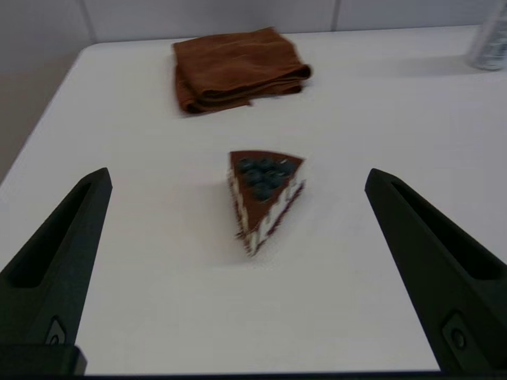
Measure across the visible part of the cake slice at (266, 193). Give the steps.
Actual size ≈ 7.7 cm
Endpoints: (264, 151), (269, 236)
Apparent size = √((269 - 264)² + (236 - 151)²) = 85 px
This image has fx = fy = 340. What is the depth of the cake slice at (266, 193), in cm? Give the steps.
Distance from the camera = focal length × actual size / apparent size = 340 × 7.7 / 85 = 30.8 cm
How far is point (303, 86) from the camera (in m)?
0.456
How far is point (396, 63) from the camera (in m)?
0.479
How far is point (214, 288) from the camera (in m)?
0.278
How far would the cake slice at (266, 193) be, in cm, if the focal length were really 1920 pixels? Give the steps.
Distance from the camera = focal length × actual size / apparent size = 1920 × 7.7 / 85 = 173.9 cm
